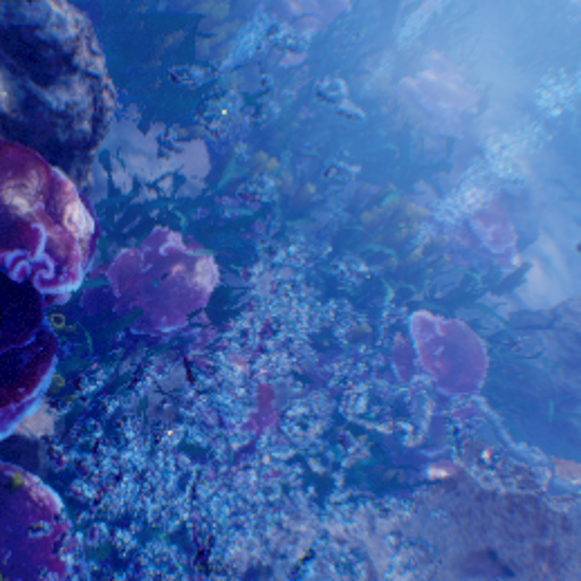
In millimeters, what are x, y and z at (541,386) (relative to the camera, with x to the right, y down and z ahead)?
(2890, 1209, 9436)

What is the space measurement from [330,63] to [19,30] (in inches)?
320

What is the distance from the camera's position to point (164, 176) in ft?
24.8

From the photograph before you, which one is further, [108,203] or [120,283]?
[108,203]

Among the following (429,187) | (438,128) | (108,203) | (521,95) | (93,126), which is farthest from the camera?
(521,95)

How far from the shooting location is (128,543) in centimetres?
532

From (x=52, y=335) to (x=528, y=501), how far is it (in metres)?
3.92

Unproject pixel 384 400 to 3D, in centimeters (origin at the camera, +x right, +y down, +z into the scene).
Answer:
(96, 124, 827)

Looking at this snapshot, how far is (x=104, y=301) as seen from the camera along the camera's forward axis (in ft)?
19.3

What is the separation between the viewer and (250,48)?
9597 millimetres

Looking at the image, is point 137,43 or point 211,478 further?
point 137,43

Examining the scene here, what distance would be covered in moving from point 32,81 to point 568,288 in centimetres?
1044

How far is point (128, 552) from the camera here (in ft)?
17.3

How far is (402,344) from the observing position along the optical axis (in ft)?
27.7

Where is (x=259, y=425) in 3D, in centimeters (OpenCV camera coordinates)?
(-31, 118, 624)

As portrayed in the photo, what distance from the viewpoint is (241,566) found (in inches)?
241

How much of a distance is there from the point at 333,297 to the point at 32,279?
17.7 ft

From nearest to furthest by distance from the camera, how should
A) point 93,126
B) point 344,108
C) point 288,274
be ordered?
point 93,126, point 288,274, point 344,108

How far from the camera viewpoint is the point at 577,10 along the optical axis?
16112 mm

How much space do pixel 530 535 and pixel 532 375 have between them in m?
3.88

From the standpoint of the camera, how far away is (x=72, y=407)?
495 cm

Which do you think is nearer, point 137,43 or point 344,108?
point 137,43

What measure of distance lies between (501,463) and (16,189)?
14.2 ft
